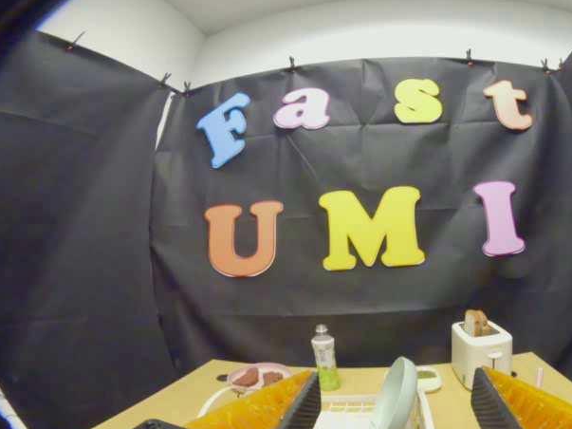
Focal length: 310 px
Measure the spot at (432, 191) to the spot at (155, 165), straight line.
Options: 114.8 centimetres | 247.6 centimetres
114.8 centimetres

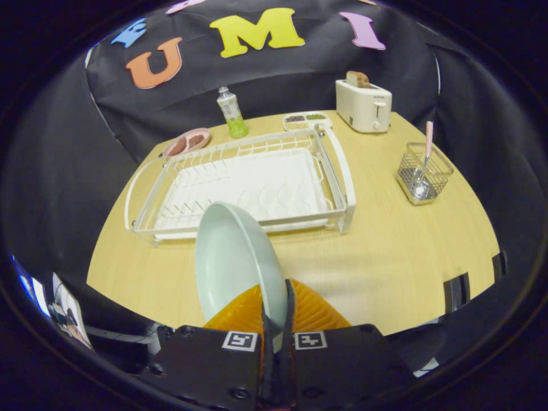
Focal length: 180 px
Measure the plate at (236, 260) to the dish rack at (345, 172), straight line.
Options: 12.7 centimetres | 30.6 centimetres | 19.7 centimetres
19.7 centimetres

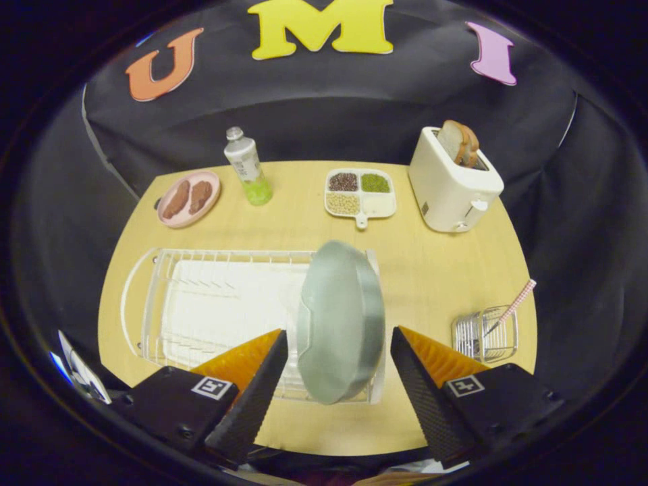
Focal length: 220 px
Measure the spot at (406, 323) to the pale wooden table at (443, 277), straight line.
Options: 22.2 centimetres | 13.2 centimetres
13.2 centimetres

